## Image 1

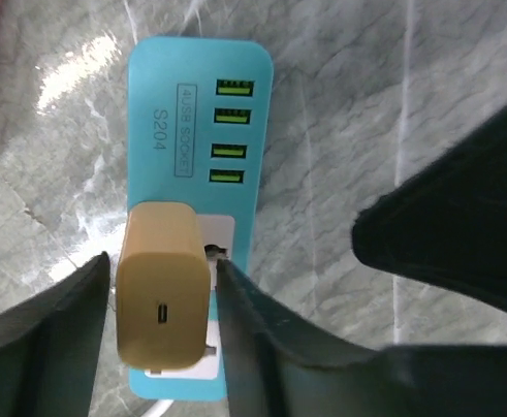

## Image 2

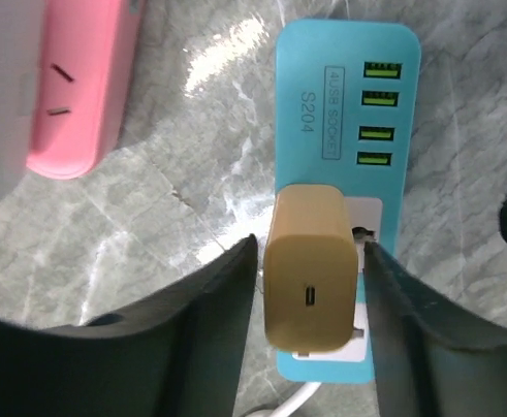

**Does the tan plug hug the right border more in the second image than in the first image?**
yes

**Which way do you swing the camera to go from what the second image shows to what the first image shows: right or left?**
right

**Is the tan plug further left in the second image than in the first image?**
no

